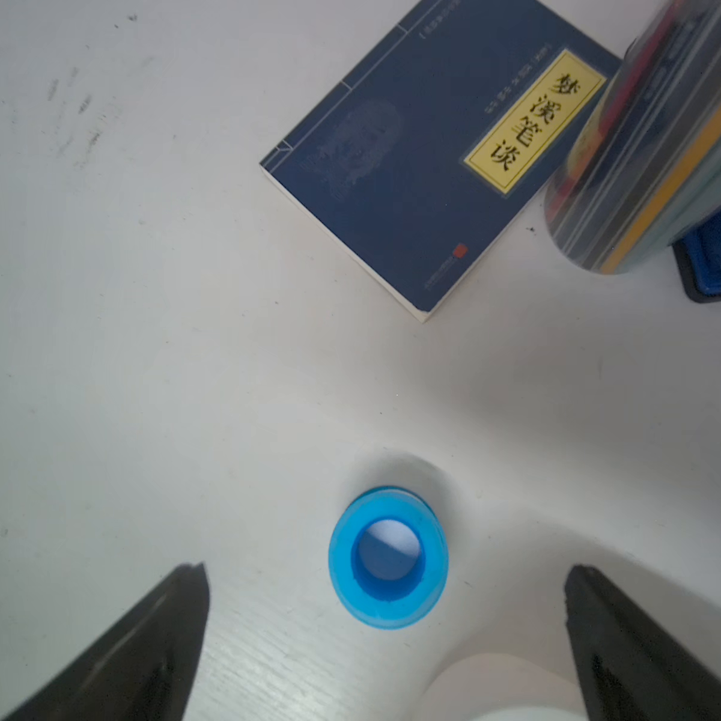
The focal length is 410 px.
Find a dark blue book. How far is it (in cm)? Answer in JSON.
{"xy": [421, 181], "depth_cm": 22.7}
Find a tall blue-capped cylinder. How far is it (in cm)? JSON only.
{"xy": [702, 125], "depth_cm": 12.9}
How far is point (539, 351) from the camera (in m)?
0.218
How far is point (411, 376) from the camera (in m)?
0.218
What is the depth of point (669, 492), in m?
0.204
